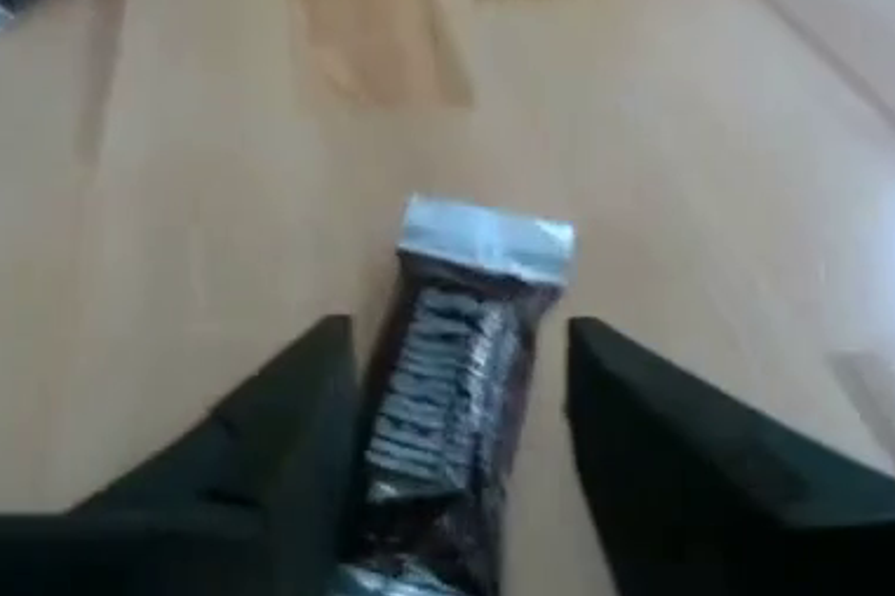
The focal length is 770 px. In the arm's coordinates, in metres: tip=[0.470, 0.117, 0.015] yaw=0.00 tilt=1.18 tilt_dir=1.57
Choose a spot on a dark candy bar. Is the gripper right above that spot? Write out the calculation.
Dark candy bar: pixel (440, 416)
Going straight down, the gripper lands at: (473, 401)
Gap right in the picture ≈ -0.005 m
Gap up in the picture ≈ -0.003 m
Picture right, in the arm's axes = (cos(yaw), sin(yaw)) = (cos(0.00), sin(0.00)) = (1.000, 0.000)
Picture up, in the arm's axes = (-sin(yaw), cos(yaw)) = (0.000, 1.000)
Move = gap right × picture right + gap up × picture up = -0.005 × (1.000, 0.000) + (-0.003) × (0.000, 1.000) = (-0.005, -0.003) m
Target = tip + move = (0.470, 0.117) + (-0.005, -0.003) = (0.465, 0.114) m
Distance to move = √((-0.005)² + (-0.003)²) = 0.006 m
Lined up (within 0.02 m)? 0.006 < 0.02, so yes
